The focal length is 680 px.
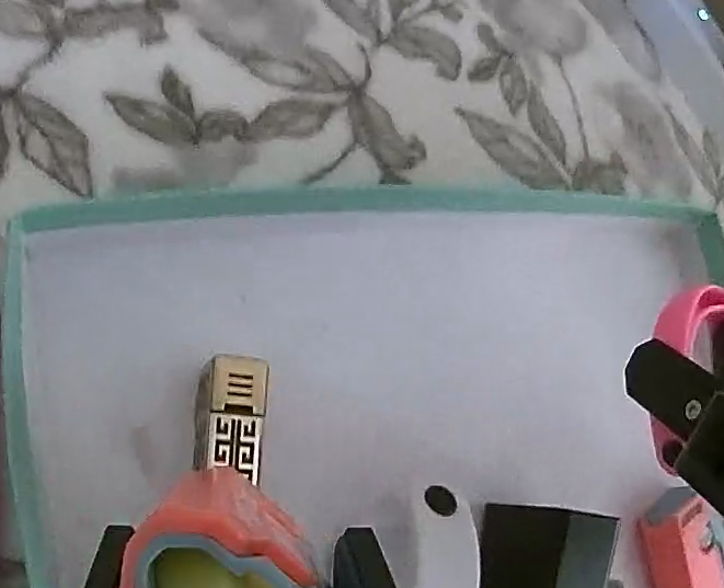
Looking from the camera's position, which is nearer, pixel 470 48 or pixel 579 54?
pixel 470 48

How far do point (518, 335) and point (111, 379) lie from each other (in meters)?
0.14

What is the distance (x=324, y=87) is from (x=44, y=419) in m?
0.15

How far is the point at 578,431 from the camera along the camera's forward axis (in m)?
0.24

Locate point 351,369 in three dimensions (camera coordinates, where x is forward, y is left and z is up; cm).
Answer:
(21.1, 0.3, -2.4)

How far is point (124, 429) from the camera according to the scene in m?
0.18

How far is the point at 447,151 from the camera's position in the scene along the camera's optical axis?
26.0 centimetres

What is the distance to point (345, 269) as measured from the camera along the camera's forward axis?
0.22 metres

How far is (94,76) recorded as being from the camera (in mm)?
205

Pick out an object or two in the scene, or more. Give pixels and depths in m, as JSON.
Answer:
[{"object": "teal tray", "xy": [717, 248], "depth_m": 0.281}]

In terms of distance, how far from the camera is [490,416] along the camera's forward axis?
0.750ft

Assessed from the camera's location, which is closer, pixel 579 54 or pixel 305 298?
pixel 305 298

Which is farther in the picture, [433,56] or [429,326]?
[433,56]

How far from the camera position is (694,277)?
0.961ft

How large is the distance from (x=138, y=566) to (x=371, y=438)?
0.12 meters

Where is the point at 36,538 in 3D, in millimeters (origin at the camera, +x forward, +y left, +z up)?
(141, 78, -59)

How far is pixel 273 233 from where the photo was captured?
0.696 ft

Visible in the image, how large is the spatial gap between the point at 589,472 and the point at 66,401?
0.618ft
